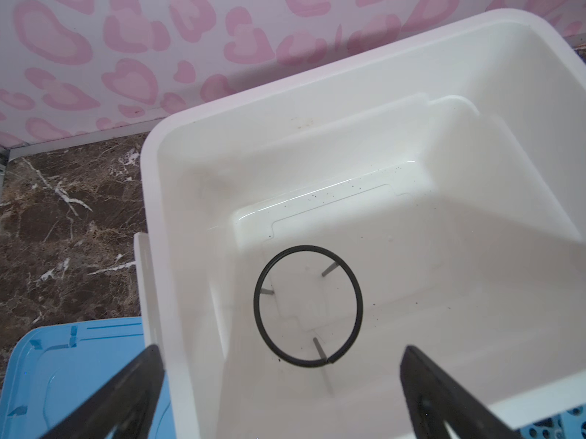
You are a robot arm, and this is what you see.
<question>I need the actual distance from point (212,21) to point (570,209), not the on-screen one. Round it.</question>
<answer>39 cm</answer>
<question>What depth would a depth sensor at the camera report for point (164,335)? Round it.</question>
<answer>15 cm</answer>
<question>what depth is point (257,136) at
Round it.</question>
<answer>21 cm</answer>
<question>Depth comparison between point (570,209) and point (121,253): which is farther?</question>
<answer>point (121,253)</answer>
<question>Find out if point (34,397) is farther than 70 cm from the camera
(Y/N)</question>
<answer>N</answer>
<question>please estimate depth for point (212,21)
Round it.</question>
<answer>30 cm</answer>
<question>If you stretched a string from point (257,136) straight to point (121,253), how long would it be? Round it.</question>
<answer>27 cm</answer>
